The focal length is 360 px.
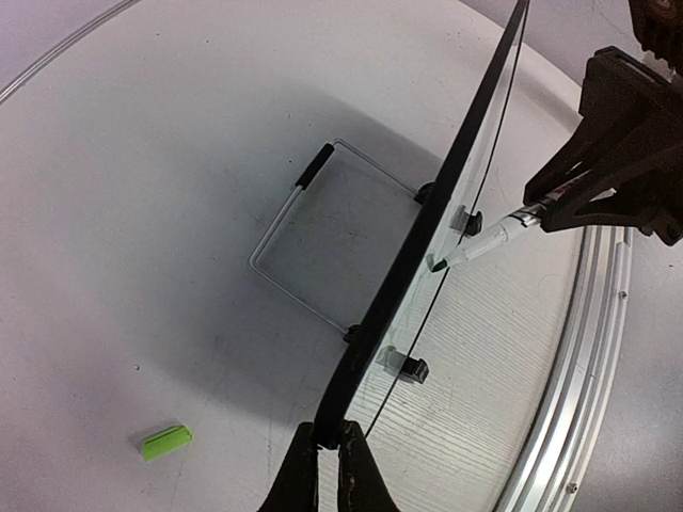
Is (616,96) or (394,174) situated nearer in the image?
(616,96)

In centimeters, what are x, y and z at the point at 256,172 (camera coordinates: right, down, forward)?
(-7.1, -7.2, 33.1)

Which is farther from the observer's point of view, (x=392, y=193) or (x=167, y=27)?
(x=167, y=27)

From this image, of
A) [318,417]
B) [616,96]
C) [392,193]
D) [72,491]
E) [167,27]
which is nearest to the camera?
[318,417]

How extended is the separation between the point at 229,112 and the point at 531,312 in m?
0.38

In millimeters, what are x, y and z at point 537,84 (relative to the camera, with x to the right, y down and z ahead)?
(345, -278, 502)

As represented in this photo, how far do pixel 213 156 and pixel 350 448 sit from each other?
310 millimetres

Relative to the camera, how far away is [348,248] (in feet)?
1.05

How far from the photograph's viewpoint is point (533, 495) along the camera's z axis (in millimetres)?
253

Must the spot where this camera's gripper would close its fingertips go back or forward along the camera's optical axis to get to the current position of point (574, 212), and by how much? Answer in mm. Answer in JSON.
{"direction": "forward", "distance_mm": 40}

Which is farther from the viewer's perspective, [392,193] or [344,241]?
[392,193]

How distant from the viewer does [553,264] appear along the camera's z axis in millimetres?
367

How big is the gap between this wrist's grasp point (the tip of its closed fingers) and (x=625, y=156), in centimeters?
15.4

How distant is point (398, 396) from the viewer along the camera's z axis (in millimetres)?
280

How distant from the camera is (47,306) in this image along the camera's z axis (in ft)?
0.80

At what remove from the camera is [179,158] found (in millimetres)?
321

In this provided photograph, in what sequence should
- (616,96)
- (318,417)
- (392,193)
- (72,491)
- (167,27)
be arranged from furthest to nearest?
(167,27)
(392,193)
(72,491)
(616,96)
(318,417)

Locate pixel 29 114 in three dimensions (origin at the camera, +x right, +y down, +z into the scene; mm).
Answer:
(-358, -159, 303)

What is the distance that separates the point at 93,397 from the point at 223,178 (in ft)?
0.73

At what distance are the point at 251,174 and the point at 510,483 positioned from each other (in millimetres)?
383

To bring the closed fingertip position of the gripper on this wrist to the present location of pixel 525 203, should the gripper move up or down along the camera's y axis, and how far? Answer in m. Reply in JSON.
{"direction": "up", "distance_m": 0.073}

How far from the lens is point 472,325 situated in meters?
0.32

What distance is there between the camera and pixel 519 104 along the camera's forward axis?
0.47m

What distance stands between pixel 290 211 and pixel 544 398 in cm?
31.2

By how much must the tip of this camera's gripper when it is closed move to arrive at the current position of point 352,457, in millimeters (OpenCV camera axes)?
(4, -5, -21)

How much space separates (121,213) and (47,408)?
0.18 metres

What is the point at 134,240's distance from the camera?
28.3 cm
